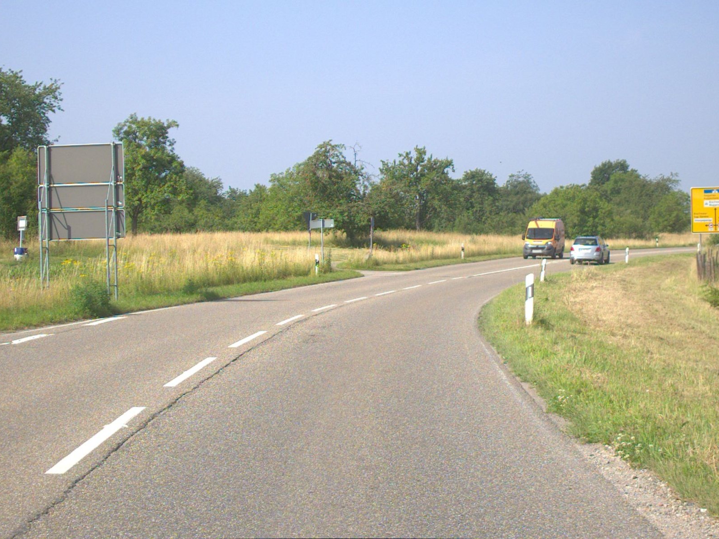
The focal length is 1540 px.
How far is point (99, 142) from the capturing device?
38.7 meters

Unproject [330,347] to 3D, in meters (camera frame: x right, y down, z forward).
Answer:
(-0.41, 1.10, 21.93)

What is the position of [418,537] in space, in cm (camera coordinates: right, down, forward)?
(31, 139, 803)

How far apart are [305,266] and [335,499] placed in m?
50.2

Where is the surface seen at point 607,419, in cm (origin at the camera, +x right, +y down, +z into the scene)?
(196, 118, 1225)

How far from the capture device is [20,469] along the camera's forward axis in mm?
10150

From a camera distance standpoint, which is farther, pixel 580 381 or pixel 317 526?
pixel 580 381

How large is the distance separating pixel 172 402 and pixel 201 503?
18.1 ft

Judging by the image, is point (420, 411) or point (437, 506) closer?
point (437, 506)

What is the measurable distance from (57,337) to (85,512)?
1550 centimetres

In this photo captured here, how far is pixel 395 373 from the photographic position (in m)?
17.7

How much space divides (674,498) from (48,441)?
4.87 metres

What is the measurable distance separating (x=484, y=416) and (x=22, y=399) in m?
4.42

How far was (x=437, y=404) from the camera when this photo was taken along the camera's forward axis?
47.2 feet

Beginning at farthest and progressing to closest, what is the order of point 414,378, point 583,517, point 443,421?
point 414,378 > point 443,421 > point 583,517

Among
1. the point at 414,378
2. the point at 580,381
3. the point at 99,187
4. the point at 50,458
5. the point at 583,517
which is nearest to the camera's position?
the point at 583,517

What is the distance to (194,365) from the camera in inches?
727

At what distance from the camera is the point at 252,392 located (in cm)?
1535

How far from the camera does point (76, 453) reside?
1082cm

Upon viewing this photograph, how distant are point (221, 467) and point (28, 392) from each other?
5.34 metres

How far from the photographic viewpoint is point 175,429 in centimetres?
1235

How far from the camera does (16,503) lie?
8837 millimetres
